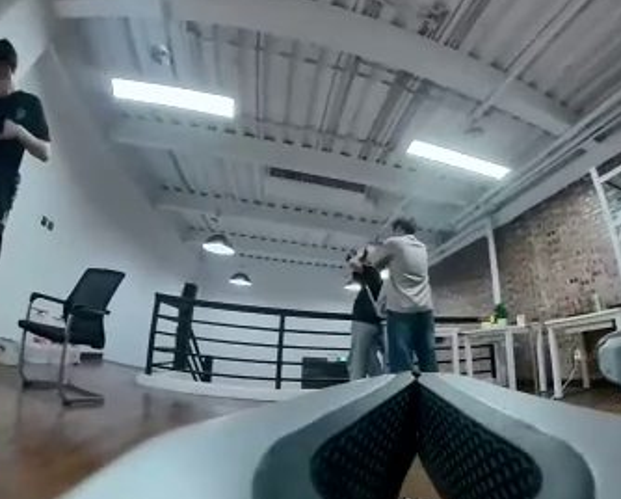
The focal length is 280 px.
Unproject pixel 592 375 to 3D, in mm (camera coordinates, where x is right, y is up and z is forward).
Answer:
(2676, -1373, 1742)

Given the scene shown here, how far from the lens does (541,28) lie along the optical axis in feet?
4.539

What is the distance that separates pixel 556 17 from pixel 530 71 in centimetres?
58.8

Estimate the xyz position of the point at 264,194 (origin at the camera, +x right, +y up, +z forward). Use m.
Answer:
(-0.805, 0.938, 5.044)

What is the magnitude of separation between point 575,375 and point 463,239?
2946 mm

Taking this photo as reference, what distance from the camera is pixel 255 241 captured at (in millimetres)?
6689

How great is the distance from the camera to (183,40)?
237.1 centimetres

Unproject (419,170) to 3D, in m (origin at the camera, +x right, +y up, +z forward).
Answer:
(1.483, 1.137, 3.669)

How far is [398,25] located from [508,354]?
323.6 cm

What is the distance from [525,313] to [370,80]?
340.1 cm

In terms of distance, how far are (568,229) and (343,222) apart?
151.83 inches

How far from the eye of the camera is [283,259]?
6757mm

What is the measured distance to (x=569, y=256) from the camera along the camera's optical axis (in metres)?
2.253

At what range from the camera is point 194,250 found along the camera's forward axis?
7114 mm

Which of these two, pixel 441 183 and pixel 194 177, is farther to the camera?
pixel 194 177

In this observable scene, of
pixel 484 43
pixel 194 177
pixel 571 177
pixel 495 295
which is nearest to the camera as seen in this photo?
pixel 484 43

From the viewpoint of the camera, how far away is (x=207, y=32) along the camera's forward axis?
7.471 ft

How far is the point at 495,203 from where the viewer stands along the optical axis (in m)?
3.354

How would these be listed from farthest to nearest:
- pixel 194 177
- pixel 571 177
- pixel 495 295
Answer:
pixel 194 177 → pixel 495 295 → pixel 571 177

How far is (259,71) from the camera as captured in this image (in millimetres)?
2636

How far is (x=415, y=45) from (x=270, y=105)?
1.738 m

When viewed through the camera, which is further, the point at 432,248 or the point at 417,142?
the point at 432,248

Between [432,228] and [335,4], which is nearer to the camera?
[335,4]
